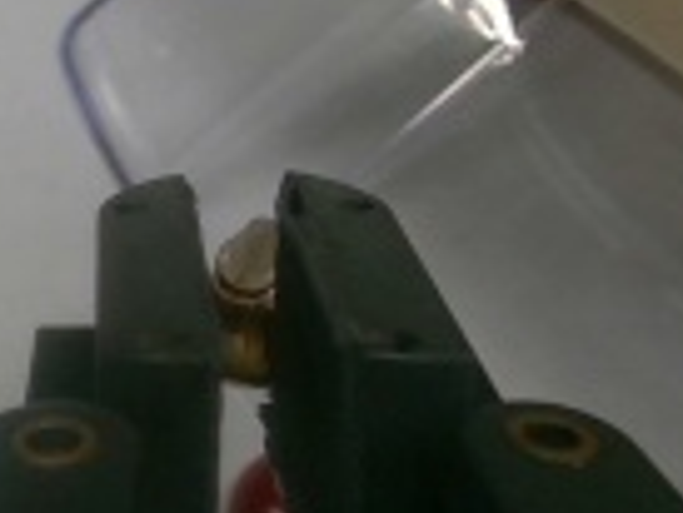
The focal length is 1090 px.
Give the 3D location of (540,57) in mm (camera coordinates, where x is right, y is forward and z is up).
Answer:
(37, 215, 38)

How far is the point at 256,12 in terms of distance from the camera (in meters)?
0.211

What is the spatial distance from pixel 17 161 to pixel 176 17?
0.144ft

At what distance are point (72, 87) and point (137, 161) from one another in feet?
0.067

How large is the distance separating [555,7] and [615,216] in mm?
46

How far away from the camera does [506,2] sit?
8.65 inches

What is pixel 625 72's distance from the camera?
0.216 metres

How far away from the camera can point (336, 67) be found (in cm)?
20.7

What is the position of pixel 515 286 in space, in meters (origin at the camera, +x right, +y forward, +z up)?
(0.028, 0.193, -0.005)

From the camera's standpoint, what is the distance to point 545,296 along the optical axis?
193mm

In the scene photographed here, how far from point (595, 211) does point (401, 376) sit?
133 mm

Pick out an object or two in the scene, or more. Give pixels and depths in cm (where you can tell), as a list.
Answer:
- clear plastic tray (481, 112)
- small brass pin (241, 291): 9.2 cm

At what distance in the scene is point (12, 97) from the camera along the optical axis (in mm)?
195

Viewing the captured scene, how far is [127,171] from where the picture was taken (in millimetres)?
192

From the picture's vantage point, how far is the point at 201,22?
20.8cm
